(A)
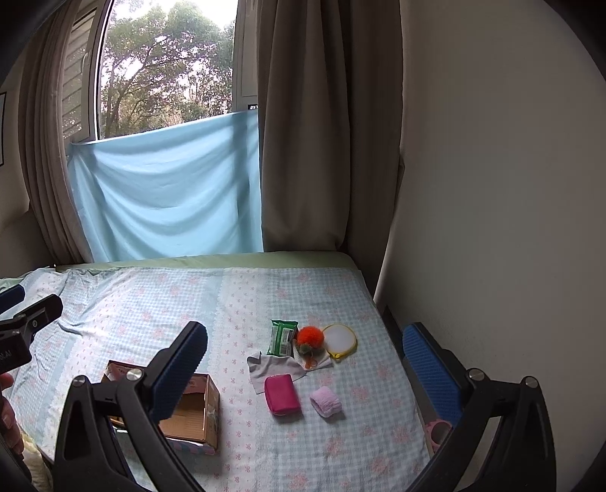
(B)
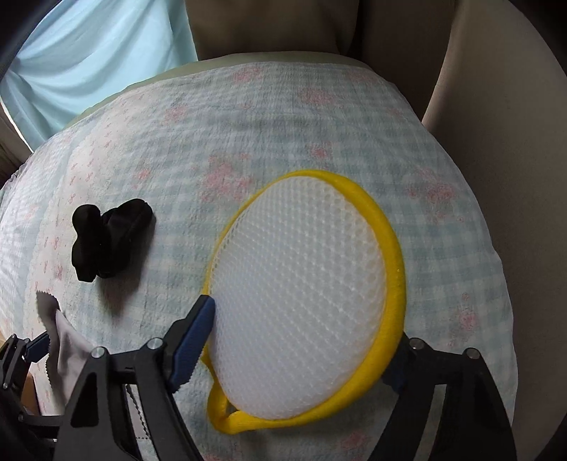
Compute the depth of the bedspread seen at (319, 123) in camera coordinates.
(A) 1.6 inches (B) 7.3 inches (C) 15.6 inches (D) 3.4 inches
(B) 7.3 inches
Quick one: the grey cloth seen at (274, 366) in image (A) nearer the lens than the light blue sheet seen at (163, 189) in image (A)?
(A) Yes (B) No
(A) Yes
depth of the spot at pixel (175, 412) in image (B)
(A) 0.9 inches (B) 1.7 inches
(B) 1.7 inches
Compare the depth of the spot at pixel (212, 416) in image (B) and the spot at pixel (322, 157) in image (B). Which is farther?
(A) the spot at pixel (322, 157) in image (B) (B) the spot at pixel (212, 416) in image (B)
(A) the spot at pixel (322, 157) in image (B)
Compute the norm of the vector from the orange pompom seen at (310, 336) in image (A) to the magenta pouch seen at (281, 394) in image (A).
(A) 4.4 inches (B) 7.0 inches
(B) 7.0 inches
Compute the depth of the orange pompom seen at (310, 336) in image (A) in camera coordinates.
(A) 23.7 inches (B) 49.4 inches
(A) 23.7 inches
